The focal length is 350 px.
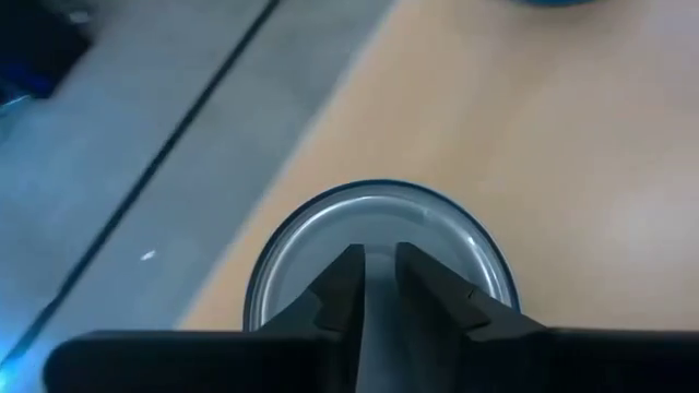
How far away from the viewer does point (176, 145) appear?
1.175 meters

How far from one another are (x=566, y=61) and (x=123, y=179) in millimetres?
1377

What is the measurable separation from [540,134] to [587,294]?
60 millimetres

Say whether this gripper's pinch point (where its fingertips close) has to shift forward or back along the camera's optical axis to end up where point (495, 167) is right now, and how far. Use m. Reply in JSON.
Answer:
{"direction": "forward", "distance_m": 0.027}

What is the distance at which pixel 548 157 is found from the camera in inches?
5.21

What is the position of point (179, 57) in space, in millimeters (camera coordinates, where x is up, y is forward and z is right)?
(533, 1314, -645)

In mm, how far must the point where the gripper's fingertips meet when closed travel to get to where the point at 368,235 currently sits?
11

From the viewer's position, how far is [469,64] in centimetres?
15.2

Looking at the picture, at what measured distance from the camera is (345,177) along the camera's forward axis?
152mm

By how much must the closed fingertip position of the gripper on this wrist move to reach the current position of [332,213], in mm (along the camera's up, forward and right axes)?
(15, 8, -17)

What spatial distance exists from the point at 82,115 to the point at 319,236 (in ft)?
5.494

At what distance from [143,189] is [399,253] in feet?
4.210

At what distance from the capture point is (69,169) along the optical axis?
1.301m

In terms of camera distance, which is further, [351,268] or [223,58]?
[223,58]

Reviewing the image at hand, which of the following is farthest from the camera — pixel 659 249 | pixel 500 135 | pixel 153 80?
pixel 153 80

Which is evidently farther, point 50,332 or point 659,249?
point 50,332

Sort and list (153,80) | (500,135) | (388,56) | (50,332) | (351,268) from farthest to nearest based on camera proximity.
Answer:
(153,80), (50,332), (388,56), (500,135), (351,268)

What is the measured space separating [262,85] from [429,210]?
1.148 metres

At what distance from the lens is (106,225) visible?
3.849 feet

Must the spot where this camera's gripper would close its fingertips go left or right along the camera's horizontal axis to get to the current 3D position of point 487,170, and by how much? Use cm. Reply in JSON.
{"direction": "right", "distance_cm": 4.3}

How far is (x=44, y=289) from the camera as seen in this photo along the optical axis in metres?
1.151

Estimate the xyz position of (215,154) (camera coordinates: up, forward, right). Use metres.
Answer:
(0.143, 1.115, -0.430)

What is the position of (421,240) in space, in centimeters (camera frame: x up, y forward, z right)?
(-1.3, 11.4, 2.2)

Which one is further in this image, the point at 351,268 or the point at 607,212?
the point at 607,212

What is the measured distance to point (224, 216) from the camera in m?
1.034

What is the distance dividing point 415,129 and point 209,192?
3.395ft

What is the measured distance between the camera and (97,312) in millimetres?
1062
